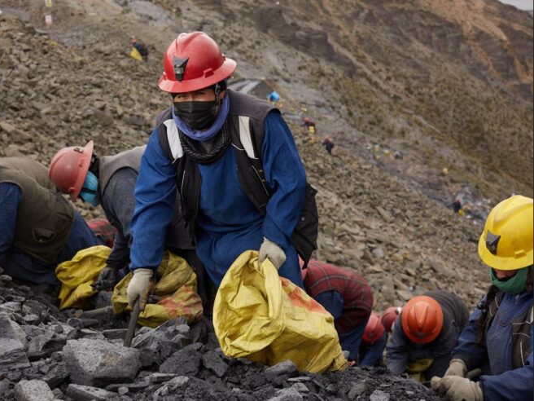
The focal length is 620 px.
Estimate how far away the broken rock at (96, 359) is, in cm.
283.0
